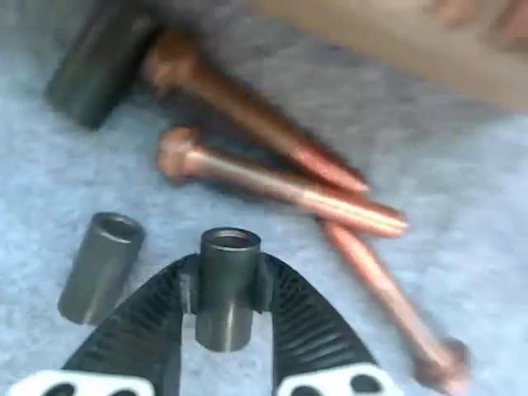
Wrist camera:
Compared to 60 mm, is the black sleeve near (227, 308) wider? Reply YES or NO. NO
What distance separates the black sleeve near (227, 308) from the camera (millimeters)? Reply in plain English. From where the picture was taken, the black sleeve near (227, 308) is about 112 mm away.
Report the longest visible dimension of the black sleeve near (227, 308). I need it in millimeters. Reply in plain English. Physically, the black sleeve near (227, 308) is about 38 mm in length.
